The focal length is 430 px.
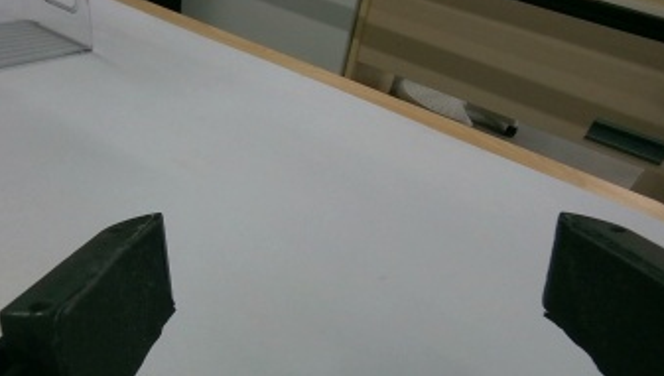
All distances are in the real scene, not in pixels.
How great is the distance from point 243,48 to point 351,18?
99.3 cm

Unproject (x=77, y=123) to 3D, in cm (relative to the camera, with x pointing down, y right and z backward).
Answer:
(-4.6, -18.1, -30.0)

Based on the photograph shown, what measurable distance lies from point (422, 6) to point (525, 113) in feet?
1.512

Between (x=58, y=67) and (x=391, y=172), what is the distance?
0.974ft

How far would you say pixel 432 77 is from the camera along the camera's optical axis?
144.7 centimetres

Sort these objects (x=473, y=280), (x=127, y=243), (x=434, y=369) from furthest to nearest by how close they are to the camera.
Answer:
(x=473, y=280) > (x=434, y=369) > (x=127, y=243)

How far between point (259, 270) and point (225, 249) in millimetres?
24

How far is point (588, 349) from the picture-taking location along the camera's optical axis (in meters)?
0.086

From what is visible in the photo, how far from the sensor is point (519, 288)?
25.3cm

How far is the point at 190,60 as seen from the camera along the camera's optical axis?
1.429ft

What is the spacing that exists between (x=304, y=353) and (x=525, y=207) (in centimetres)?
22.3

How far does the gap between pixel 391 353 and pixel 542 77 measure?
4.281 feet

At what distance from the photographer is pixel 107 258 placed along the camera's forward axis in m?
0.070

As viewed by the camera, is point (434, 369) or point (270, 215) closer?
point (434, 369)

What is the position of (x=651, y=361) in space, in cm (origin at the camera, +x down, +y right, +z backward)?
(2.9, 5.4, -7.2)

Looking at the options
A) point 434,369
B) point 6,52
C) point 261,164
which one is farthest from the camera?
point 6,52

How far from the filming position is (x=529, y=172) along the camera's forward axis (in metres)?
0.384

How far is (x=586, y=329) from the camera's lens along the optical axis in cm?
8.7

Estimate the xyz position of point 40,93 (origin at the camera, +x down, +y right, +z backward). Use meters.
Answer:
(-0.073, -0.224, -0.322)

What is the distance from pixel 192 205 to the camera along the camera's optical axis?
0.831 ft

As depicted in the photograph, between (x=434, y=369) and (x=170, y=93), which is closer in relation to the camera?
(x=434, y=369)

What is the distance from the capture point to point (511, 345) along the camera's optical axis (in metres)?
0.216
